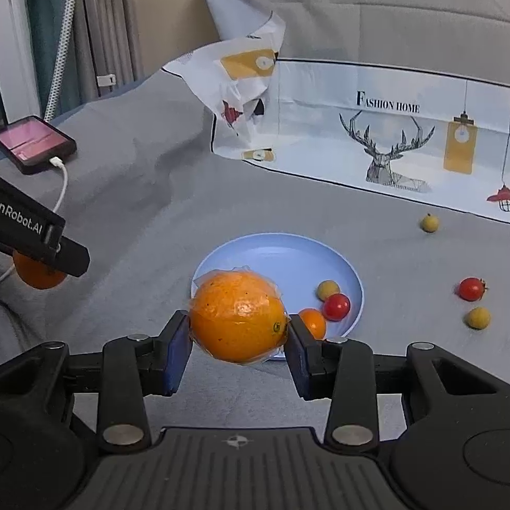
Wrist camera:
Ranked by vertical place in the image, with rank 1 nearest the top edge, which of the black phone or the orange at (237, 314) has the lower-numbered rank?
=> the black phone
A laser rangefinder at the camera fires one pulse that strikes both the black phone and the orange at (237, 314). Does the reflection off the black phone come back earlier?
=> no
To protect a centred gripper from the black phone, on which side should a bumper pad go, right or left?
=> left
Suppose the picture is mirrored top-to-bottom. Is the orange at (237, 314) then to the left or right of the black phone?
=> right
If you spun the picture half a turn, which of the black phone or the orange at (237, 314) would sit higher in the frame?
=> the orange
